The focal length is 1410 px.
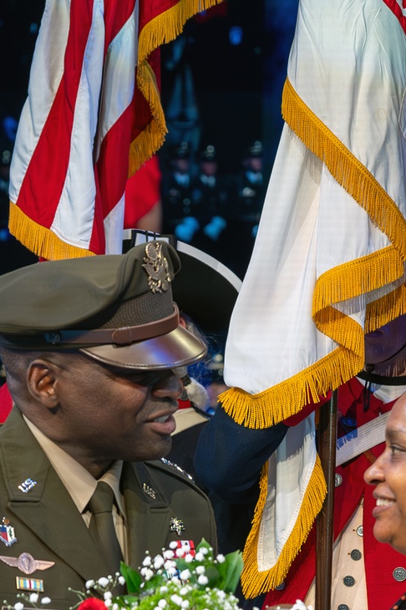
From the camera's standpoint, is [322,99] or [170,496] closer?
[170,496]

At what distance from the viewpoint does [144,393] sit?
7.56 ft

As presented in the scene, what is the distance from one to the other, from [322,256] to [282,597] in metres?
0.84

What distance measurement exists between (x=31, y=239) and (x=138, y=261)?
1.48m

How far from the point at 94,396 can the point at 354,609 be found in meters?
1.38

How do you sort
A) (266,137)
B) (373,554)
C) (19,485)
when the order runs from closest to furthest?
(19,485)
(373,554)
(266,137)

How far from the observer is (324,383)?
329cm

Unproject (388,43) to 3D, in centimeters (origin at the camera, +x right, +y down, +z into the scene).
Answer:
(45, -63, 346)

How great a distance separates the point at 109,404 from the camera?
7.47 ft

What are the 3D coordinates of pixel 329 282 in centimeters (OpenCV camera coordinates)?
(30, -5, 335)

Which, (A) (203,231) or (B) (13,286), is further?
(A) (203,231)

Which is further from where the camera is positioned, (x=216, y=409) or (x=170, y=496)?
(x=216, y=409)

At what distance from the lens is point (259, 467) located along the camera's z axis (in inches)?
134

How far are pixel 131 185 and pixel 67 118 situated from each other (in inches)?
35.6

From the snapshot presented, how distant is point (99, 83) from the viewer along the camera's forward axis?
3.80 metres

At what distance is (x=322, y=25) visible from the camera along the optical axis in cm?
347

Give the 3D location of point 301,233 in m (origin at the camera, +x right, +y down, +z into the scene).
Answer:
(0.24, -0.17, 3.48)

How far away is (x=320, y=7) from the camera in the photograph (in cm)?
349

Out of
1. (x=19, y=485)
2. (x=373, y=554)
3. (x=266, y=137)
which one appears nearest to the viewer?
(x=19, y=485)

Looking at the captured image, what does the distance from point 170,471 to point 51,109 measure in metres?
1.52

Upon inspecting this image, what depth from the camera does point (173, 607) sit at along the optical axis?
1.82m

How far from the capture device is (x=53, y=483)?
227 cm

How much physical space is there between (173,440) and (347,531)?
76 centimetres
